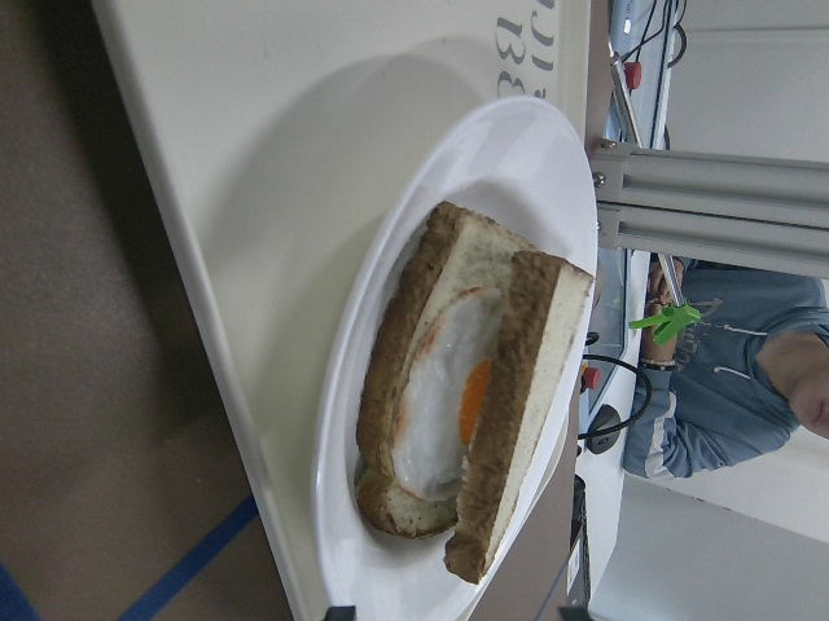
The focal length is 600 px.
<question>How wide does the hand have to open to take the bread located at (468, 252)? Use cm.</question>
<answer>Around 6.5 cm across.</answer>
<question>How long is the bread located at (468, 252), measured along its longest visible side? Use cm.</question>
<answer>Somewhere around 12.2 cm.</answer>
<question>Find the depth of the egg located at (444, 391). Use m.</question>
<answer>It's 0.226 m away.</answer>
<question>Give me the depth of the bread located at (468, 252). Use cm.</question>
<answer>Roughly 21.4 cm from the viewpoint.</answer>
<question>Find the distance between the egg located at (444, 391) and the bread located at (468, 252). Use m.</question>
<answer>They're about 0.053 m apart.</answer>
